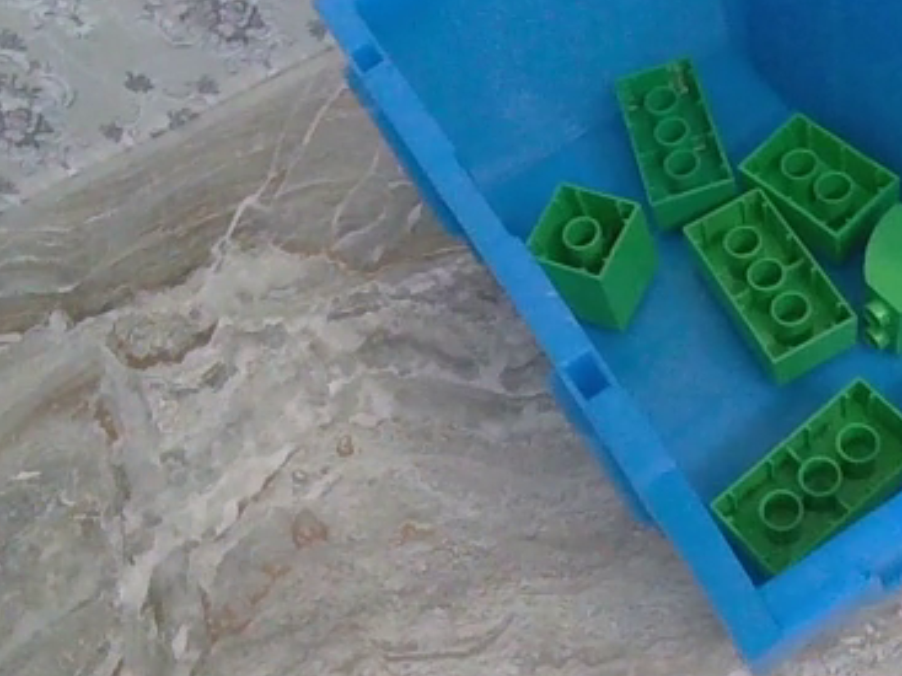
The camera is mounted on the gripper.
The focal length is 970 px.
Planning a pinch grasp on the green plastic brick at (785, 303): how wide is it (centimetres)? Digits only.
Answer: 3.3
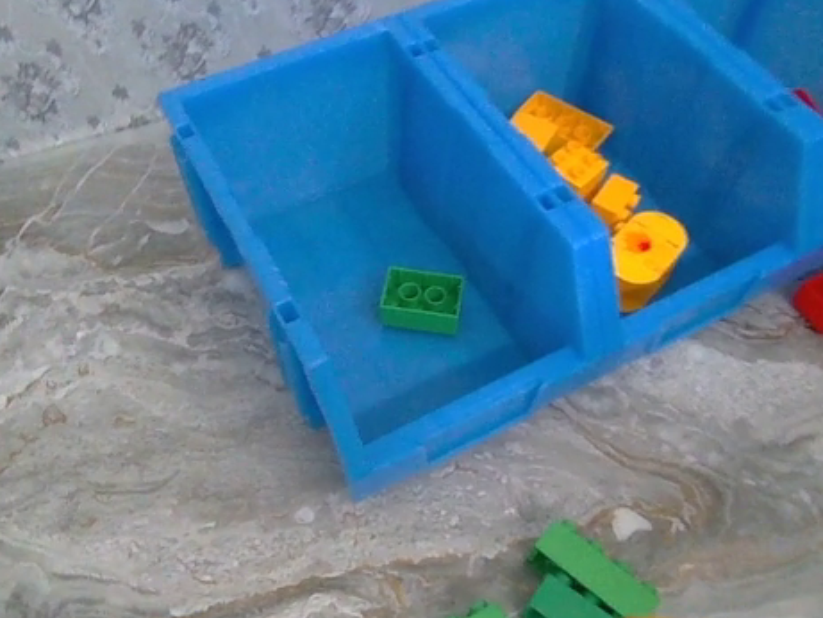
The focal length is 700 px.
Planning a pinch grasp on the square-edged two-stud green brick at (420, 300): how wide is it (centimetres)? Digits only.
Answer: 5.0
